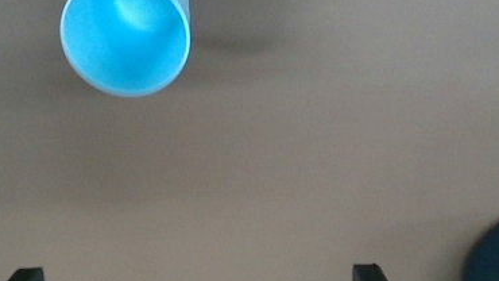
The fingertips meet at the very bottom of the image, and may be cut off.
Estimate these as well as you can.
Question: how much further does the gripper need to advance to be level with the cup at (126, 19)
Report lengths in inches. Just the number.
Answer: 9.4

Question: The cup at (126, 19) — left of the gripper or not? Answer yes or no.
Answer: yes

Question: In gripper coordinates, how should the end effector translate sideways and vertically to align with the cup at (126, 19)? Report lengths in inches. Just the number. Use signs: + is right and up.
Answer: [-2.7, 3.1]

